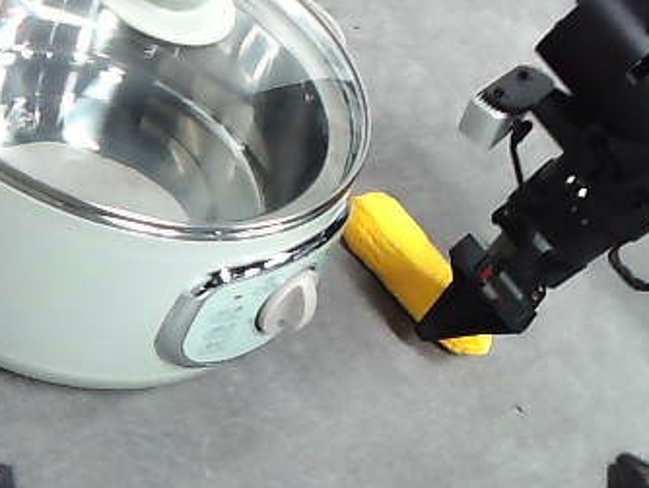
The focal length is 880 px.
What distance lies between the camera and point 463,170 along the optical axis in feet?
2.391

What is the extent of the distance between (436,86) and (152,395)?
44.1 centimetres

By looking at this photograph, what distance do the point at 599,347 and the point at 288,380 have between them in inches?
10.32

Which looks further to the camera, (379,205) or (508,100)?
(379,205)

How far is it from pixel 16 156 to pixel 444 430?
0.987 ft

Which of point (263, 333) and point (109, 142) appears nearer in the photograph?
point (263, 333)

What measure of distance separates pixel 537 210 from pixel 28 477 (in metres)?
0.296

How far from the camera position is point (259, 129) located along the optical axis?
520 mm

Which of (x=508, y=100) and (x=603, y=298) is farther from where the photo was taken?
(x=603, y=298)

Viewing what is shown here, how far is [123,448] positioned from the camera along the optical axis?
43.7 cm

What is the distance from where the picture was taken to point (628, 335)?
67.0 cm

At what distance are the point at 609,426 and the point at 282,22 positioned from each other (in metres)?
0.341

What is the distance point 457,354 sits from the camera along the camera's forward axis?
58.1 centimetres

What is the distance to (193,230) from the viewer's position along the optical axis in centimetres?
36.1

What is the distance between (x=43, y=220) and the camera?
0.346m

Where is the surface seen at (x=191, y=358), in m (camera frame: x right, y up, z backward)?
(-0.063, -0.055, -0.416)

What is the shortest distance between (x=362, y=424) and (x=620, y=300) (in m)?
0.289

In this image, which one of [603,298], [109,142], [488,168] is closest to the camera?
[109,142]

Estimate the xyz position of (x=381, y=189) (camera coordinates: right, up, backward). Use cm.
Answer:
(4.3, 4.1, -66.7)

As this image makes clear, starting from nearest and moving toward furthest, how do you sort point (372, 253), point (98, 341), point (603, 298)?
point (98, 341) → point (372, 253) → point (603, 298)

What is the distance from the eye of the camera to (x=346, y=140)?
1.525ft

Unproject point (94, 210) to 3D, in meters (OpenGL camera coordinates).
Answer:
(-0.090, 0.013, -0.345)

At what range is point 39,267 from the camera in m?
0.362
